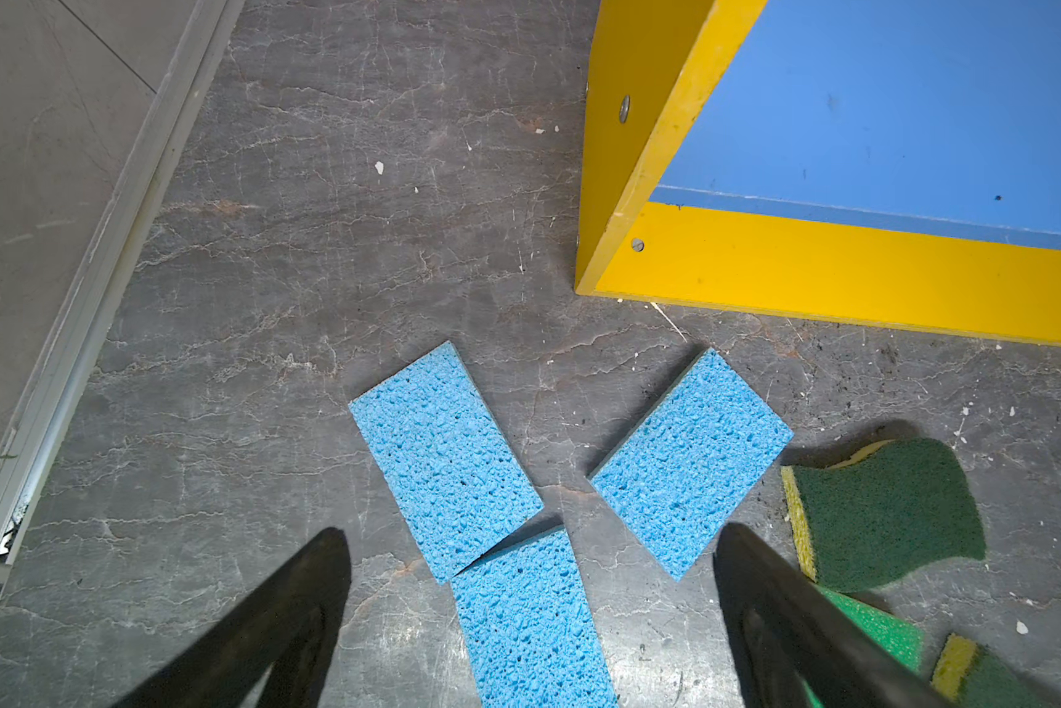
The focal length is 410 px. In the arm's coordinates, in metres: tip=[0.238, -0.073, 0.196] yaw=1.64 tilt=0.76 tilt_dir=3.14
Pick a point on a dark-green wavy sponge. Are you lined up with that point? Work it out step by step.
Dark-green wavy sponge: at (884, 512)
Spot straight below the gripper: (516, 490)
Error right in the image ≈ 0.231 m
Error up in the image ≈ -0.013 m
Image right, in the arm's axes = (cos(yaw), sin(yaw)) = (cos(1.64), sin(1.64)) = (-0.069, 0.998)
Image up, in the arm's axes = (-sin(yaw), cos(yaw)) = (-0.998, -0.069)
Move = error right × image right + error up × image up = 0.231 × (-0.069, 0.998) + (-0.013) × (-0.998, -0.069) = (-0.003, 0.231) m
Goal = tip + move = (0.238, -0.073) + (-0.003, 0.231) = (0.235, 0.158) m
Distance to move = √((-0.003)² + 0.231²) = 0.231 m
Lined up (within 0.02 m)? 0.231 ≥ 0.02, so no
